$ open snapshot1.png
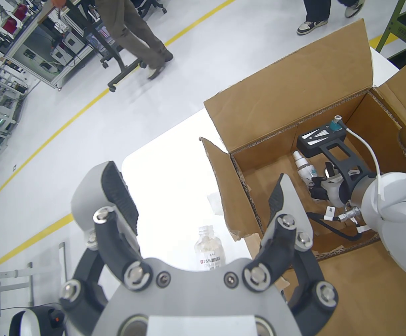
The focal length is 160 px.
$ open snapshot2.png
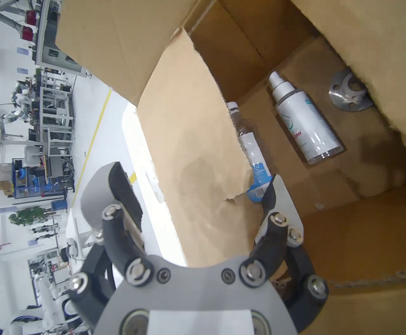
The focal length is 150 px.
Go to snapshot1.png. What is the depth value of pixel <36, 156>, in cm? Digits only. 229
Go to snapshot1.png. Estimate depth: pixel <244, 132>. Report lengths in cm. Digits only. 33
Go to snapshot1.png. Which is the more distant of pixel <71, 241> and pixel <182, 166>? pixel <71, 241>
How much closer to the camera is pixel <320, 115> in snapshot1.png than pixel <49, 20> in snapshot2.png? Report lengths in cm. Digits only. 184
